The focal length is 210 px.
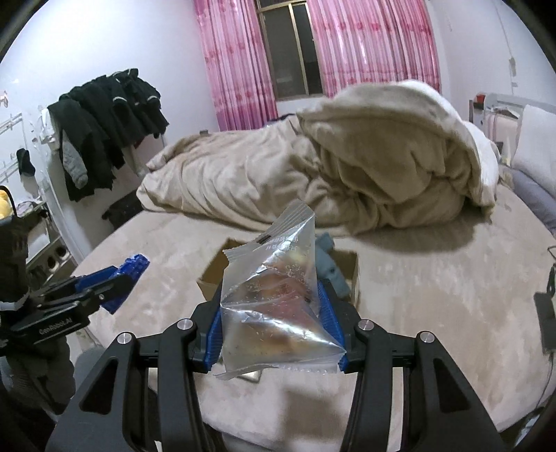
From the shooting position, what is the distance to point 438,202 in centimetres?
42.6

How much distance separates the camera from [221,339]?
0.268 feet

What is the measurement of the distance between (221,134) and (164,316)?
85.7 cm

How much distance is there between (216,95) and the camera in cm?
258.6

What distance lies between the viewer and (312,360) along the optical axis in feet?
0.239

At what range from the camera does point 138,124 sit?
1348 mm

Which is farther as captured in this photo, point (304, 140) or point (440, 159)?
point (304, 140)

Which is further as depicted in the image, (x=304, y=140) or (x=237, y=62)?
(x=237, y=62)

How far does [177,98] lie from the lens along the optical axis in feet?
6.883

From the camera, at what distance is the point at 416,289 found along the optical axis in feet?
1.057

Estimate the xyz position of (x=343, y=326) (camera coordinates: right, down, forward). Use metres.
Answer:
(0.027, 0.039, 0.076)

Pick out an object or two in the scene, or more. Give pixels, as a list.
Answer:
- clear snack bag (274,302)

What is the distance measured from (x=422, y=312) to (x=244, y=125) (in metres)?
3.007

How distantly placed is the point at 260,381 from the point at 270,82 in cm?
298.1

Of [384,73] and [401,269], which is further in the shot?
[384,73]

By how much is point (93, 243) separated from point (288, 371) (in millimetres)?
2008

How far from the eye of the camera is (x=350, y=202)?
49.4 cm

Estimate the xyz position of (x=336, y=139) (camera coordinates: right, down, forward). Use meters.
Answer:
(0.121, -0.174, 0.383)
